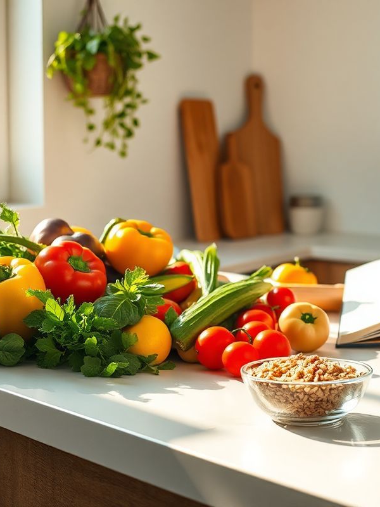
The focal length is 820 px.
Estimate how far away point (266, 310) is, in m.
1.31
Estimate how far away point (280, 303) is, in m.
1.37
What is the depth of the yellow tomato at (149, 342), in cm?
117.4
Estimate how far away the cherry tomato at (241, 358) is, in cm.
113.7
